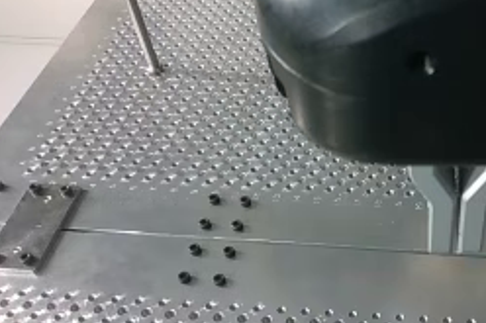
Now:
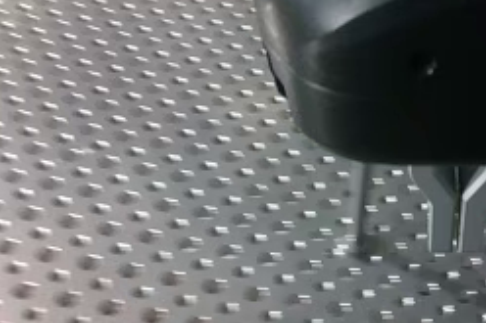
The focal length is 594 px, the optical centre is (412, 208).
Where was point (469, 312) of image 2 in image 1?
out of view
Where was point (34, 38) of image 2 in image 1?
out of view
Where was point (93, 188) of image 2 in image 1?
out of view
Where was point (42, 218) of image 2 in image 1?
out of view
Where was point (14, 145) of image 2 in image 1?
out of view
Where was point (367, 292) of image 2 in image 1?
out of view
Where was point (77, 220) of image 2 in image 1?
out of view
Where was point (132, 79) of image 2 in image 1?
out of view
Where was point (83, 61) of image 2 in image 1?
out of view
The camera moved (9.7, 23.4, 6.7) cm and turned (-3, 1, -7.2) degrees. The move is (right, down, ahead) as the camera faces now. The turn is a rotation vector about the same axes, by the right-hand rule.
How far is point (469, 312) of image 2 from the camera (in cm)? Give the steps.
In image 1: out of view, so can't triangulate
Depth ≈ 29.2 cm
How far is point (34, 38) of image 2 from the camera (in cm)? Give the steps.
In image 1: out of view, so can't triangulate
Depth ≈ 37.2 cm
